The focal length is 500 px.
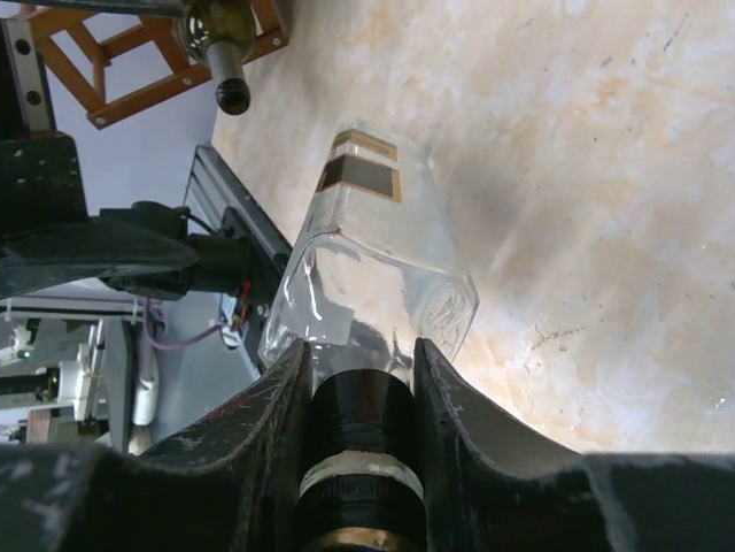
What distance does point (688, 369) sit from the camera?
19.2cm

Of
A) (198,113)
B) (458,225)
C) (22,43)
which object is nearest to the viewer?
(22,43)

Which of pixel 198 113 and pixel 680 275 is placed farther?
pixel 198 113

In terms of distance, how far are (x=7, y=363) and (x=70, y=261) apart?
1.311 meters

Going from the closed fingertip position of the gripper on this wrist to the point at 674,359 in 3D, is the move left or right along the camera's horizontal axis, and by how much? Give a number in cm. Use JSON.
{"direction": "right", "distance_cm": 12.5}

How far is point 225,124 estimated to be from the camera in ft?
2.261

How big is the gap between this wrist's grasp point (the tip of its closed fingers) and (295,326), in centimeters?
4.8

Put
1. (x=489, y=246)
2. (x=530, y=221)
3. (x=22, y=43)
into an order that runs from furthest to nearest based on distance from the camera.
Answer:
1. (x=489, y=246)
2. (x=530, y=221)
3. (x=22, y=43)

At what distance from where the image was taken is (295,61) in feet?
1.689

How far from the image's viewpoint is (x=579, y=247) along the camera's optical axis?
0.236 meters

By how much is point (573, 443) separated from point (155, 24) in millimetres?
512

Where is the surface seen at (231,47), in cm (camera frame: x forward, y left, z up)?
(44.3, 12.1, 20.2)

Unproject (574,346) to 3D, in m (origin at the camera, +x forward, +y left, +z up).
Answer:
(0.233, -0.099, -0.034)

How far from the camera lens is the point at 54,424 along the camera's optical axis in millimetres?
2571

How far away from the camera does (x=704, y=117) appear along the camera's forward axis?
194 millimetres

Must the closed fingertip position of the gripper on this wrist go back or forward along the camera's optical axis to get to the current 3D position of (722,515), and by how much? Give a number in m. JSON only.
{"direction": "back", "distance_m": 0.117}

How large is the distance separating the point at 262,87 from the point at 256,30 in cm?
9.5

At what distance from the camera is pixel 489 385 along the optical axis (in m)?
0.274

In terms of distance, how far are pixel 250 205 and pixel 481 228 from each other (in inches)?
14.68

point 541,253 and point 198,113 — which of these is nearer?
point 541,253

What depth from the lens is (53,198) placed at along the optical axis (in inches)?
9.00

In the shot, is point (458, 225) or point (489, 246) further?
point (458, 225)

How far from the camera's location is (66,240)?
217mm

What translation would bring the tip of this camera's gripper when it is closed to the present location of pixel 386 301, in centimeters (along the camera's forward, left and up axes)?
(4.1, -0.8, 1.2)

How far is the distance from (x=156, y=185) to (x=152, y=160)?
40 millimetres

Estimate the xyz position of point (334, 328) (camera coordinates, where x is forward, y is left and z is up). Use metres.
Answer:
(0.185, 0.012, -0.019)

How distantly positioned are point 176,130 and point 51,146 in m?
0.579
